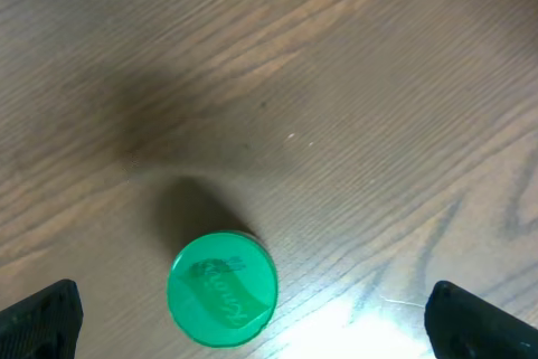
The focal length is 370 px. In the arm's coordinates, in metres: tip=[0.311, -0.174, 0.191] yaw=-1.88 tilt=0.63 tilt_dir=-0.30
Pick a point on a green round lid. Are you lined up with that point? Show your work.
Green round lid: at (223, 273)
Where the gripper would land, going straight down: (248, 265)
Error right in the image ≈ -0.014 m
Error up in the image ≈ -0.005 m
Image right, in the arm's axes = (cos(yaw), sin(yaw)) = (cos(-1.88), sin(-1.88)) = (-0.304, -0.953)
Image up, in the arm's axes = (-sin(yaw), cos(yaw)) = (0.953, -0.304)
Move = error right × image right + error up × image up = -0.014 × (-0.304, -0.953) + (-0.005) × (0.953, -0.304) = (-0.001, 0.015) m
New position = tip + move = (0.311, -0.174) + (-0.001, 0.015) = (0.310, -0.159) m
Distance to move = √((-0.001)² + 0.015²) = 0.015 m
Lined up (within 0.02 m)? 0.015 < 0.02, so yes
